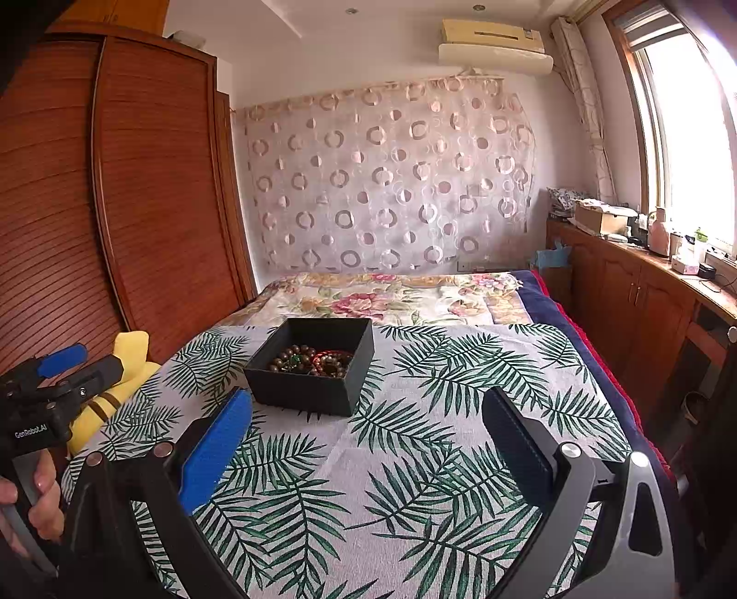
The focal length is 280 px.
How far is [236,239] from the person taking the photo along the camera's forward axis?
1.411m

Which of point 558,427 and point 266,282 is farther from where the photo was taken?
point 266,282

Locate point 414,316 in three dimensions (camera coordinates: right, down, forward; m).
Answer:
(0.190, 0.023, 1.132)

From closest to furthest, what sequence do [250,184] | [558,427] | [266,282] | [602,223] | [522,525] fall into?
[522,525] < [558,427] < [602,223] < [250,184] < [266,282]

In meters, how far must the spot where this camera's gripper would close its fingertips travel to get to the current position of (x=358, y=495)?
0.148

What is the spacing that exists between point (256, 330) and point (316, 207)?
1.843 m

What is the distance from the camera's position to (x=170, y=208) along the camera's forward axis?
36.01 inches

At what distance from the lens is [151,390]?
357 mm

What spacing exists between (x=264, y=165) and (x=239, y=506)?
2.414 meters

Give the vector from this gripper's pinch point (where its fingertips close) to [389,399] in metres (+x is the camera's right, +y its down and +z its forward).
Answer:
(0.025, 0.067, 0.190)

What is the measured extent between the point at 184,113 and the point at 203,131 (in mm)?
158

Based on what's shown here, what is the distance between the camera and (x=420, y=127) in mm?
1747

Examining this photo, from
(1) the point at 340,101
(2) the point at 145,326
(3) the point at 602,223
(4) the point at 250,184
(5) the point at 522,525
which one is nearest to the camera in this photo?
(5) the point at 522,525

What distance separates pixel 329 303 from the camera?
4.377 ft

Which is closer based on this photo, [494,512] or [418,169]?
[494,512]

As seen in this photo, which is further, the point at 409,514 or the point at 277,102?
the point at 277,102

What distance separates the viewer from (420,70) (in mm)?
1535

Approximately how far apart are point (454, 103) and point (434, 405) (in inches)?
85.44

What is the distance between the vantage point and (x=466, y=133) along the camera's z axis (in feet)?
5.563

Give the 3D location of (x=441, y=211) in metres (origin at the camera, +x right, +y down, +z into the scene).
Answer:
(0.563, -0.750, 2.004)

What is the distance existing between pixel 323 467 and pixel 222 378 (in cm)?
23.3

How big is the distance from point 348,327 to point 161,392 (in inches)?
12.83

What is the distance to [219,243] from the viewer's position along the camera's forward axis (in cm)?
126.9

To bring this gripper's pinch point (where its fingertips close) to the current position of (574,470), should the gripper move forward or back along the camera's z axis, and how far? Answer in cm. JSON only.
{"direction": "back", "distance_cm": 7.8}

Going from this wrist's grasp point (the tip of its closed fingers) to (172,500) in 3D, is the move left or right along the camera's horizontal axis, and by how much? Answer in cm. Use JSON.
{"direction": "left", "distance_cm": 4.6}

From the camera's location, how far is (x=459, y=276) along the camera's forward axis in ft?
4.660

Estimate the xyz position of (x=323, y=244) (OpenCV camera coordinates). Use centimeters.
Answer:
(-36.1, -54.0, 225.8)
